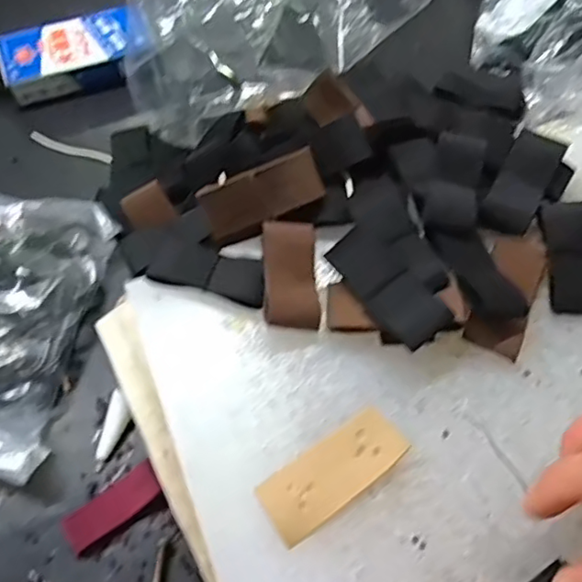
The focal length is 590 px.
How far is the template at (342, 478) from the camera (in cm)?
24.6
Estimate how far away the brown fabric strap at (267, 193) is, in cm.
29.1
